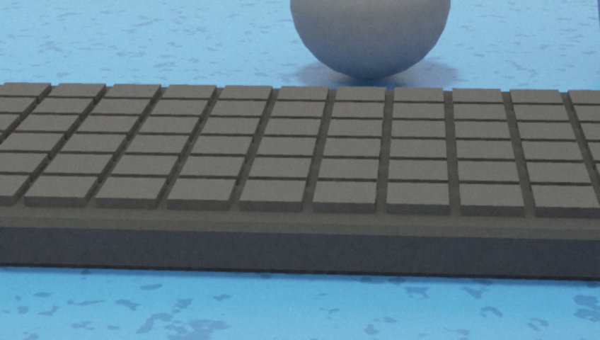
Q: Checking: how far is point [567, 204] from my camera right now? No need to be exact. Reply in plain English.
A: The camera is 344 millimetres from point [567, 204].
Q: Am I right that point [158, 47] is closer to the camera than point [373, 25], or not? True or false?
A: False
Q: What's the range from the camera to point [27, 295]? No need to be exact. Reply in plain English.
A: Its depth is about 336 millimetres.
